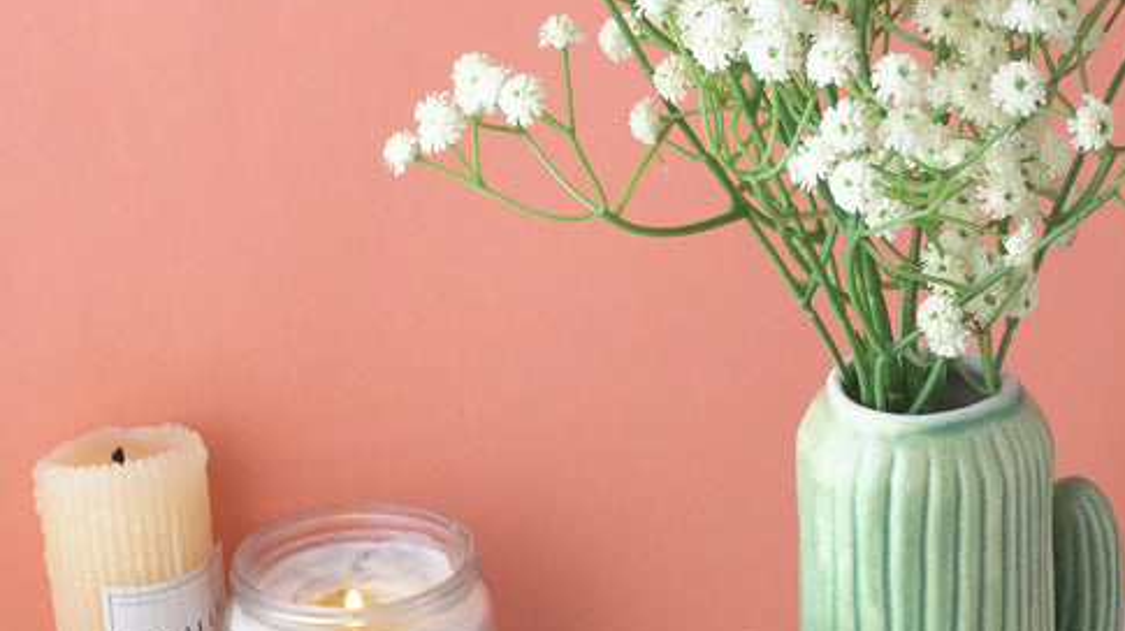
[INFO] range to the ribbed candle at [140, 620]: 118.9 centimeters
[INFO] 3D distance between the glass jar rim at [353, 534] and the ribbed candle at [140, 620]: 7.7 centimeters
